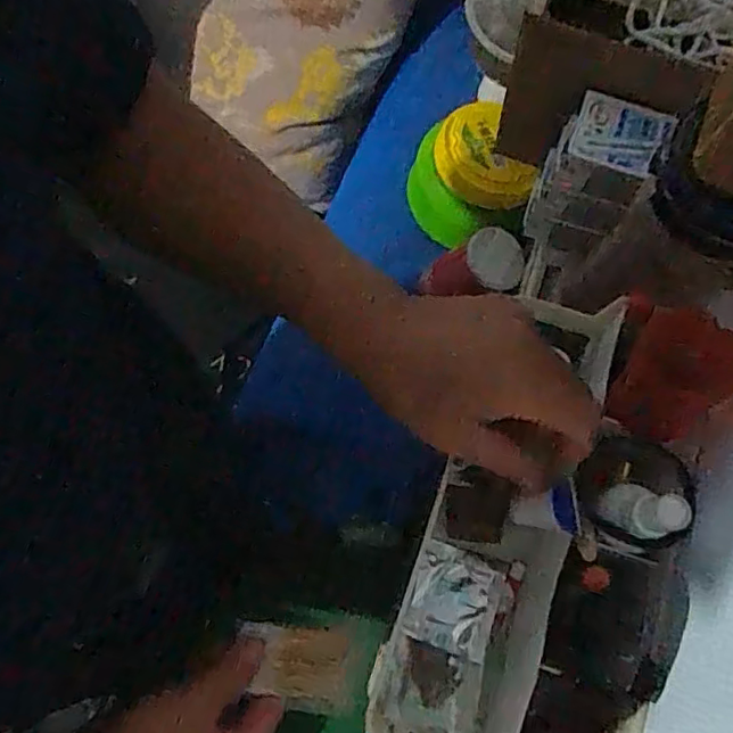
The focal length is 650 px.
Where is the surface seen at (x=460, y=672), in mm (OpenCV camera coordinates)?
(61, 198, 423)

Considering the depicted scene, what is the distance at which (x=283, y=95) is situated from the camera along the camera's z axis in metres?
0.988

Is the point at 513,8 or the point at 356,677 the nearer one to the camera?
the point at 356,677

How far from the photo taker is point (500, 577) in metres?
0.437

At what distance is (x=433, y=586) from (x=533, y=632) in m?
0.070

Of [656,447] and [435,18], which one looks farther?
[435,18]

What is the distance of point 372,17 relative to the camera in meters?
0.914

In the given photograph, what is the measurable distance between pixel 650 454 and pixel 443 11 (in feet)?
2.443

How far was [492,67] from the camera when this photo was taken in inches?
36.20

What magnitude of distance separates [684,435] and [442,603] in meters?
0.190

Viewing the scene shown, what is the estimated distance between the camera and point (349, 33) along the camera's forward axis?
93.4 centimetres

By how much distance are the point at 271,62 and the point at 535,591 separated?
847 mm

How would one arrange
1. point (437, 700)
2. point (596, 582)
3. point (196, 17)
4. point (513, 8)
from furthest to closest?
point (196, 17) → point (513, 8) → point (437, 700) → point (596, 582)

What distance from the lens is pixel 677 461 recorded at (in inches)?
14.83

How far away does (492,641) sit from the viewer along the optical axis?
426 mm

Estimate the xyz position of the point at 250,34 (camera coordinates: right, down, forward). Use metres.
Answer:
(-0.170, -0.487, 0.959)

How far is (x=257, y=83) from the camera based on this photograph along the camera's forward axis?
0.986 m

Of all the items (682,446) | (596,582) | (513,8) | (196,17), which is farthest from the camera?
(196,17)

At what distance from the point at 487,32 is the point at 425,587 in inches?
30.48

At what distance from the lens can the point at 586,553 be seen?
0.339 m

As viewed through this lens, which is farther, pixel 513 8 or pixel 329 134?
pixel 329 134

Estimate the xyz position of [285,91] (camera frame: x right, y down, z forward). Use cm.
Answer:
(-12.3, -41.5, 98.6)
